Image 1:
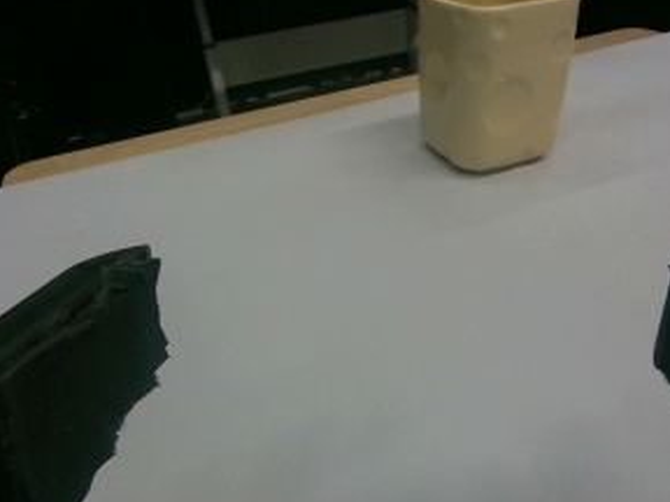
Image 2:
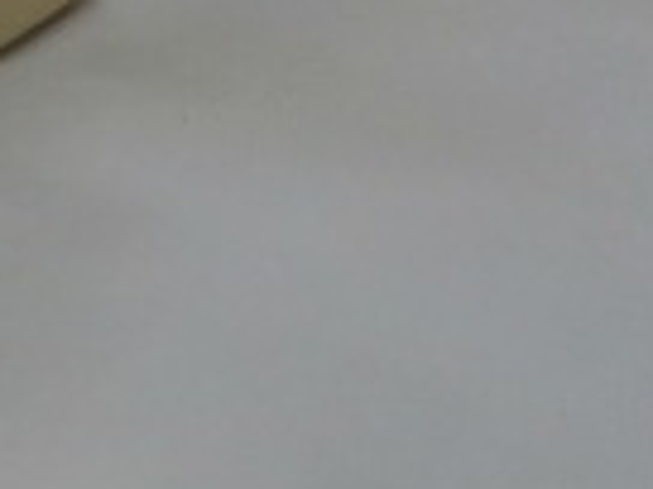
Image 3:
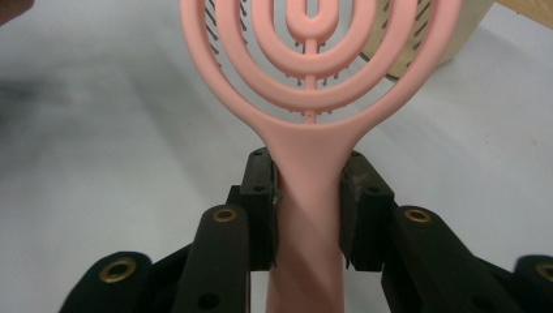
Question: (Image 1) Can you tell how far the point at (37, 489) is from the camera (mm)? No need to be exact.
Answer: Approximately 63 millimeters

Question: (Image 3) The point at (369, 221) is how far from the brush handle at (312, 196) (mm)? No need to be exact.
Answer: Approximately 18 millimeters

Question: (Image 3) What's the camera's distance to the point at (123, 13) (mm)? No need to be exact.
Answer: Approximately 306 millimeters

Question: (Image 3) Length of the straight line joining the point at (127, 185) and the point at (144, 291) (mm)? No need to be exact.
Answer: Approximately 166 millimeters

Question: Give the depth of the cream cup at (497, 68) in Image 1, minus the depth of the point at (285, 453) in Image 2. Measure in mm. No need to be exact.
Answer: 88 millimeters

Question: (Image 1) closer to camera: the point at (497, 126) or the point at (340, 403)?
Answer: The point at (340, 403)

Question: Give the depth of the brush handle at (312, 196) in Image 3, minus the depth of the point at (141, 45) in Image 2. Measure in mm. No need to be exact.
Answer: -266 millimeters

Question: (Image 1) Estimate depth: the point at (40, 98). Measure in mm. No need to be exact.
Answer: Approximately 1754 millimeters

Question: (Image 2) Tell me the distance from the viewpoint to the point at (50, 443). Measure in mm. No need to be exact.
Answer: Approximately 215 millimeters

